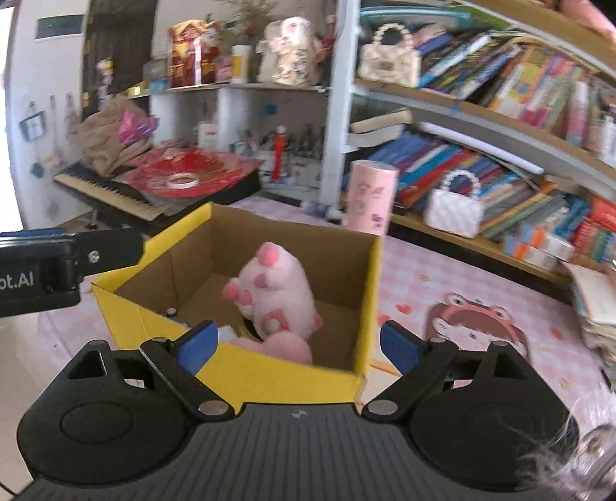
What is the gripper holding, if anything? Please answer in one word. Nothing
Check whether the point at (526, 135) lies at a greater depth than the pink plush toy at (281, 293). Yes
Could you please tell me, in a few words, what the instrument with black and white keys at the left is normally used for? Playing music
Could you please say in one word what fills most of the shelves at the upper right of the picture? Books
